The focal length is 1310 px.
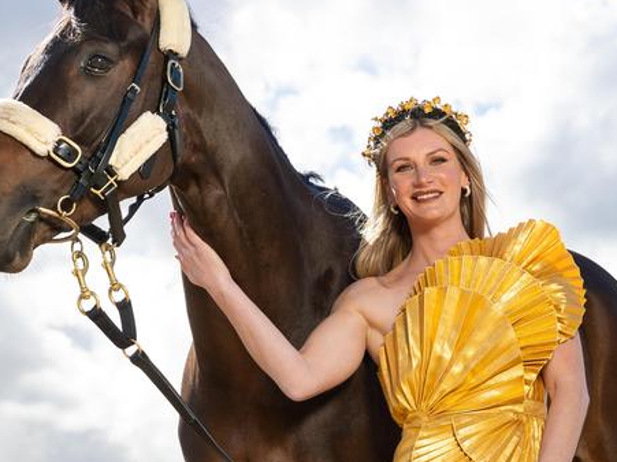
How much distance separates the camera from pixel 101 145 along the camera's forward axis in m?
4.18

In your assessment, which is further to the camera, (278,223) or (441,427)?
(278,223)

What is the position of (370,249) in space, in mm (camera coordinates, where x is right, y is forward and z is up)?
(218, 4640, -66)

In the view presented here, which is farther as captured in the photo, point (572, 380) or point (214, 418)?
point (214, 418)

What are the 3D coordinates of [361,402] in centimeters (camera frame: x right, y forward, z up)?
(19, 461, -61)

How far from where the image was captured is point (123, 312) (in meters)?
4.26

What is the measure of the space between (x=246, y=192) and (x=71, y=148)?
2.35 ft

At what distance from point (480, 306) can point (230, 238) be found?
99 centimetres

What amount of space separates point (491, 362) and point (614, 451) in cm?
199

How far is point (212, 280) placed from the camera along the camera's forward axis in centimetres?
424

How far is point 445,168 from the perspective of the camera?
437cm

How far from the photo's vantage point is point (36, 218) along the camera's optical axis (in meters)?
4.09

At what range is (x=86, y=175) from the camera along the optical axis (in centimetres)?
415

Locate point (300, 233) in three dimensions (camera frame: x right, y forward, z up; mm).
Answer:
(-30, 4781, -7)

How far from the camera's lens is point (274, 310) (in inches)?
183

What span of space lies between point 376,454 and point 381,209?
857mm

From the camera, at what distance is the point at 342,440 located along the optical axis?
15.0ft

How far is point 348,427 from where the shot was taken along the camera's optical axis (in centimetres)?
458

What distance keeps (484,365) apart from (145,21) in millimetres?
1602

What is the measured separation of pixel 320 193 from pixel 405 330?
1.08 m
